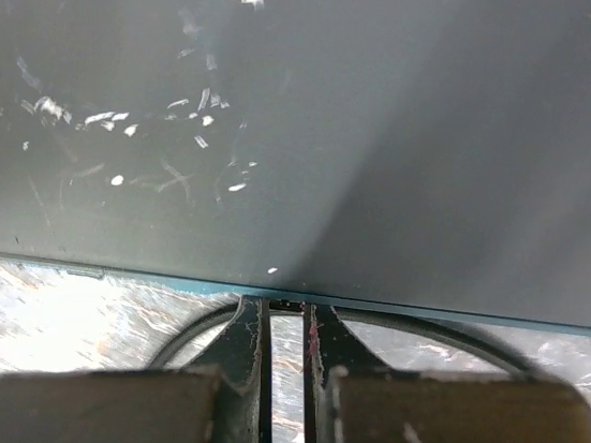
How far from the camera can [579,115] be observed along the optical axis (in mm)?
95

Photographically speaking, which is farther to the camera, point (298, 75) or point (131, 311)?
point (131, 311)

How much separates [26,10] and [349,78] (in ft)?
0.240

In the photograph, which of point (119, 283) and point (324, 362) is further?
point (119, 283)

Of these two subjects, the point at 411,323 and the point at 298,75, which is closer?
the point at 298,75

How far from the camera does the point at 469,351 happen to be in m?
0.166

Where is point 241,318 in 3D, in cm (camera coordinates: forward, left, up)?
(10.7, 1.4, -2.5)

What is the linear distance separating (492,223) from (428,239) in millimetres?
16

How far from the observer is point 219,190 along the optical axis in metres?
0.106

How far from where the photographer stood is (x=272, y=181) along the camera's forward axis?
4.10 inches

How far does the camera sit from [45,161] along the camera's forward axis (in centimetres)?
10.7

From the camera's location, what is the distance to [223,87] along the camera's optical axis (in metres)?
0.096

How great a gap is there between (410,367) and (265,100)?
0.131 m

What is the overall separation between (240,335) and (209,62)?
0.061m

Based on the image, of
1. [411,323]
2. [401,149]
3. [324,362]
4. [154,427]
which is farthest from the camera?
[411,323]

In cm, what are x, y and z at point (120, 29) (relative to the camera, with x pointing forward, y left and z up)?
(9.4, 3.9, 4.3)

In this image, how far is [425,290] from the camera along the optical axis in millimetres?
112

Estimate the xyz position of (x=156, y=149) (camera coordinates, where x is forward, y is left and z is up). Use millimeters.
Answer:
(103, 34, 18)

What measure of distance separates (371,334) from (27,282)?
0.487 ft

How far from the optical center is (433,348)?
170mm

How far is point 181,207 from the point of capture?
109 millimetres

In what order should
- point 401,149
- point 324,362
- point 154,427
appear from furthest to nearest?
1. point 401,149
2. point 324,362
3. point 154,427

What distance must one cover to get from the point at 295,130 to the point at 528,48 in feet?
0.175
